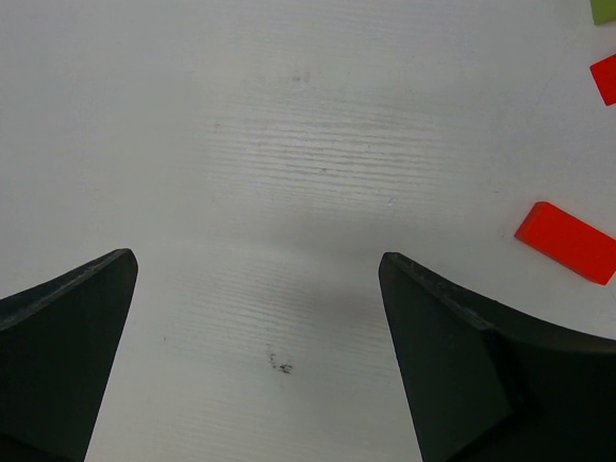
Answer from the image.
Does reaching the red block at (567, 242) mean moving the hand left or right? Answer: right
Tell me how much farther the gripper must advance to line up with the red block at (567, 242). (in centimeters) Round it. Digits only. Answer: 5
